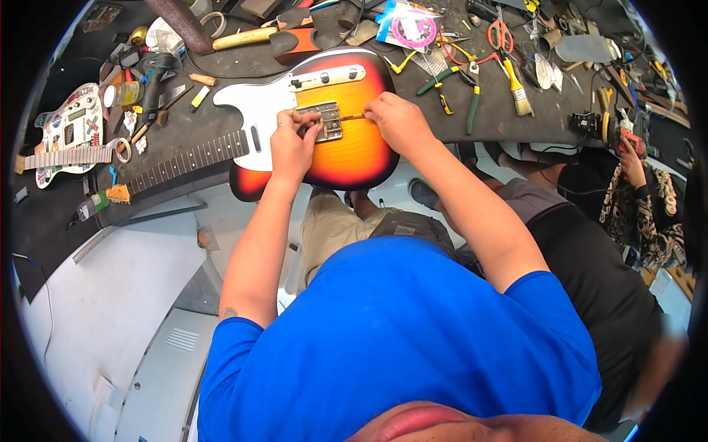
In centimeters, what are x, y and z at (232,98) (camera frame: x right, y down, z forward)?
(-26.7, -25.8, 37.8)

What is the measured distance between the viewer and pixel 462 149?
121.8 cm

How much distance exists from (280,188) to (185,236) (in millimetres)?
1374

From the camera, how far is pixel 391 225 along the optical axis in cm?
53.0

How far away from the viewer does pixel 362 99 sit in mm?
404

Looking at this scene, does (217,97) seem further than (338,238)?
No

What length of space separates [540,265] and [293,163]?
1.435 ft

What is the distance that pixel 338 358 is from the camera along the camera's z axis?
0.615 feet

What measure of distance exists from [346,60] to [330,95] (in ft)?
0.297

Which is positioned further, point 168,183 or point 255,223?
point 168,183

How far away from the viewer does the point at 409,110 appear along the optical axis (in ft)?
1.142

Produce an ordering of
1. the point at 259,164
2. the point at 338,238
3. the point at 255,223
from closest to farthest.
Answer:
the point at 255,223
the point at 259,164
the point at 338,238

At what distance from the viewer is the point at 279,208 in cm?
37.6

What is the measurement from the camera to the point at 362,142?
1.475 feet

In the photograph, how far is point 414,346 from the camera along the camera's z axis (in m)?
0.187

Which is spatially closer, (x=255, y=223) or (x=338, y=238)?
(x=255, y=223)

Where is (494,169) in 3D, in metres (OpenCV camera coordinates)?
(0.905, -0.331, 1.272)

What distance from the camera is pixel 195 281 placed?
1.350m

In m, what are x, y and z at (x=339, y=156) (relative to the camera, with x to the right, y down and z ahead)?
(-0.038, -0.134, 0.464)

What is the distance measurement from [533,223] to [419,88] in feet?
1.448

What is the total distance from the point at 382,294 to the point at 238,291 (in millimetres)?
234

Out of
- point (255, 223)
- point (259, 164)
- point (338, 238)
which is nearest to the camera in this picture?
point (255, 223)

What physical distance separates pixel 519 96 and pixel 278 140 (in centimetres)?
61.8
